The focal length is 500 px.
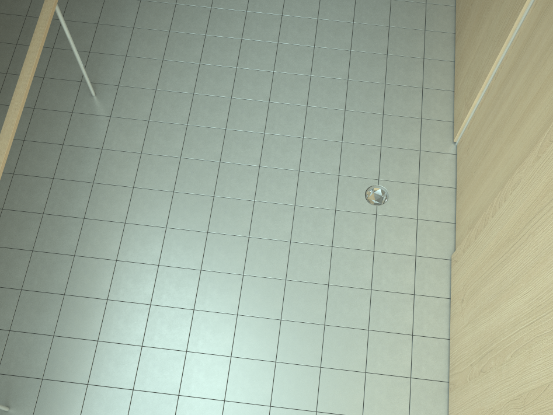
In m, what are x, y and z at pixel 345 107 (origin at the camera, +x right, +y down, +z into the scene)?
(0.59, -0.81, 4.61)

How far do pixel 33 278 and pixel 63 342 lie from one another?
0.58 metres

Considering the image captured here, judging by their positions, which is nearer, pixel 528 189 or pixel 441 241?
pixel 528 189

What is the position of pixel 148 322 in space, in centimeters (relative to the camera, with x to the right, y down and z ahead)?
(-93, 81, 353)

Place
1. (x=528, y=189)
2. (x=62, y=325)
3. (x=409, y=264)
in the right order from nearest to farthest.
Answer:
(x=528, y=189) → (x=62, y=325) → (x=409, y=264)

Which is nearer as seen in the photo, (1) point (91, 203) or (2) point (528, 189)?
(2) point (528, 189)

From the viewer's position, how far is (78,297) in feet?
11.9

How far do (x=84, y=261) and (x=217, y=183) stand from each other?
1.20 metres

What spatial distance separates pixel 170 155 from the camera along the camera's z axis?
432cm

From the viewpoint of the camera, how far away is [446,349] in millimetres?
3458

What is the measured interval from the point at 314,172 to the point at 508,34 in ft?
5.11

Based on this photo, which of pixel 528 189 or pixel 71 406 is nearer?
pixel 528 189

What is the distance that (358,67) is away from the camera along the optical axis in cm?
484

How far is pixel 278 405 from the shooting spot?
10.5 feet

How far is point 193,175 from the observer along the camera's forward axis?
13.8ft

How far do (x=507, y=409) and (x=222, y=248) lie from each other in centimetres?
230

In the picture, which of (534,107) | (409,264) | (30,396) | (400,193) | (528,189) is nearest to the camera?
(528,189)

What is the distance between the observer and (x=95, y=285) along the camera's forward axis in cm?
369

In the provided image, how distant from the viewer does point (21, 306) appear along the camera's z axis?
3583 millimetres

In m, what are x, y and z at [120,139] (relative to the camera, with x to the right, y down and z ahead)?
(-1.28, -0.53, 4.39)

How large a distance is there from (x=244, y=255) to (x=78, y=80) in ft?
7.19

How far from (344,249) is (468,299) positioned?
1011 mm

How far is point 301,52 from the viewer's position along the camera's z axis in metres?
4.92
